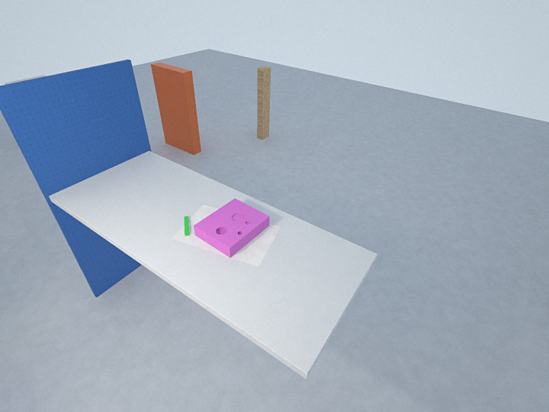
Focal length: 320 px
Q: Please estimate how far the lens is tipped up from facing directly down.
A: 52°
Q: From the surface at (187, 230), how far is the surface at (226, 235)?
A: 0.172 m
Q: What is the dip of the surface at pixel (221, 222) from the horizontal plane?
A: 0°
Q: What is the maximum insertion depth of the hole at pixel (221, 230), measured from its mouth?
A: 0.016 m
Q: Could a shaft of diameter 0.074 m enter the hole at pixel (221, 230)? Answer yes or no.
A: no
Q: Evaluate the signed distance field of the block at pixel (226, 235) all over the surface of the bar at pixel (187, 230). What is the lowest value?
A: 0.020 m
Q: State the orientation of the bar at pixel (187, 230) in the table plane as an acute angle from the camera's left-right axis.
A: 76°
